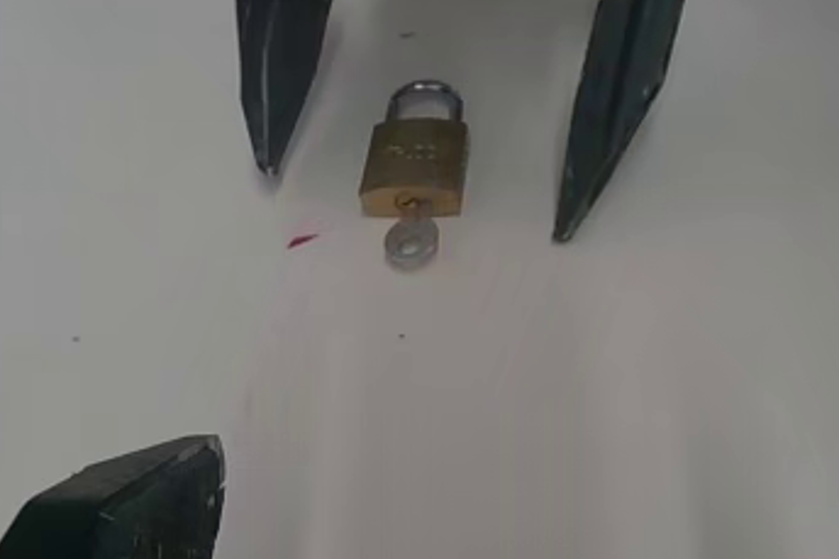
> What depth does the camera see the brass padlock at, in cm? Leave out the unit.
21.8
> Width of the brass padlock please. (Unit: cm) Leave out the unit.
2.2
